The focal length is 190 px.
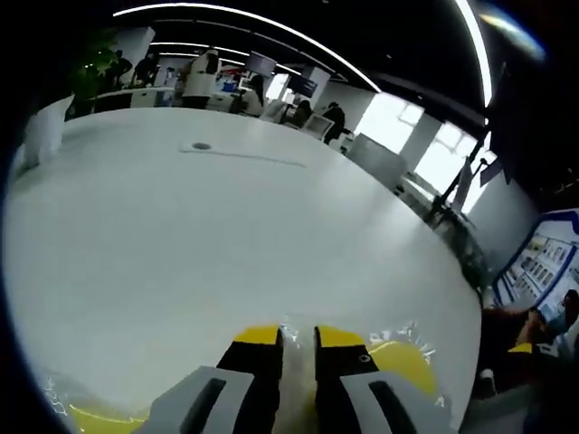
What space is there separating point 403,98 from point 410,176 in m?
2.242

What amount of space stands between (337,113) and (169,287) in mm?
3489

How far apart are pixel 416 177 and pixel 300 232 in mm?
4491

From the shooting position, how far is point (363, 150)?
1.309 m

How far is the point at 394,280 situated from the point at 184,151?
1.316 ft

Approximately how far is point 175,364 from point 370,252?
0.860ft

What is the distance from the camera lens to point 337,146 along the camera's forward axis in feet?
11.943

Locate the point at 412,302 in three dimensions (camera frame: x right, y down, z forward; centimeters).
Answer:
(15.2, 8.8, 21.7)

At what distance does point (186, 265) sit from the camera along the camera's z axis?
0.436ft

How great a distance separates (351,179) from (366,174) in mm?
254

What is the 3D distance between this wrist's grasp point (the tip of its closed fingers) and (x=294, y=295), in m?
0.034

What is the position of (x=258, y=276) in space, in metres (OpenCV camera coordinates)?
(-0.035, 0.033, 0.157)

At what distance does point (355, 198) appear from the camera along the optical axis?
0.419 m

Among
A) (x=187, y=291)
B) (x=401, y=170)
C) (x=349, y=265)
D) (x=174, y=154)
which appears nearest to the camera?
(x=187, y=291)

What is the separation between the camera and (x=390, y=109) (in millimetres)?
3810

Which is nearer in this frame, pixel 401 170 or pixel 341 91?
pixel 401 170

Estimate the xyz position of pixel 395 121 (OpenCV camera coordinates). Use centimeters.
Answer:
(246.4, -296.6, 381.0)

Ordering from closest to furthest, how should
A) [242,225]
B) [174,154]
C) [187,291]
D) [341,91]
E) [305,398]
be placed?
[305,398] → [187,291] → [242,225] → [174,154] → [341,91]

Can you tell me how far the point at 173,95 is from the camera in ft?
5.438

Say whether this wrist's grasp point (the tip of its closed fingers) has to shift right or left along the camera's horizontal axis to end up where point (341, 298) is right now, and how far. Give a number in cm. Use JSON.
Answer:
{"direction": "right", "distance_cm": 4.3}

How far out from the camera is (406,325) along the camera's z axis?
0.593 feet

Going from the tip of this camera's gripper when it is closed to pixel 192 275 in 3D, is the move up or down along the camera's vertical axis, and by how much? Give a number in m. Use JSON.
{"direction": "up", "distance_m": 0.021}

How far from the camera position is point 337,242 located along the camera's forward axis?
0.810 ft

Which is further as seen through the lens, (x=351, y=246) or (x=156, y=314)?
(x=351, y=246)

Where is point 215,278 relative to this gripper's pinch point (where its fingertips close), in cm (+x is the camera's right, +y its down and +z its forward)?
(-6.3, -1.8, 1.3)

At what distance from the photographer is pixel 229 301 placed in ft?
0.421

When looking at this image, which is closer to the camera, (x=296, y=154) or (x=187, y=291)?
(x=187, y=291)
